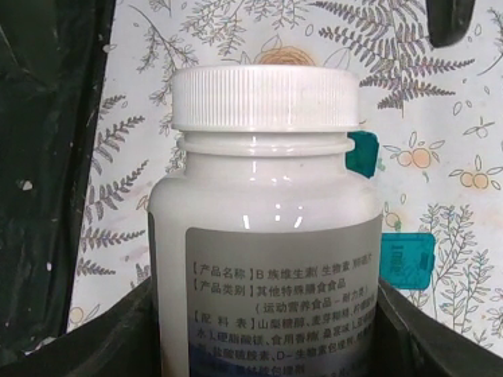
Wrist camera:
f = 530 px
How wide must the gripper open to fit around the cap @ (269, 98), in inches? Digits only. 0.4
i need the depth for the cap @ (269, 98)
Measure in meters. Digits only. 0.093
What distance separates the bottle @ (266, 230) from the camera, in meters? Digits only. 0.093
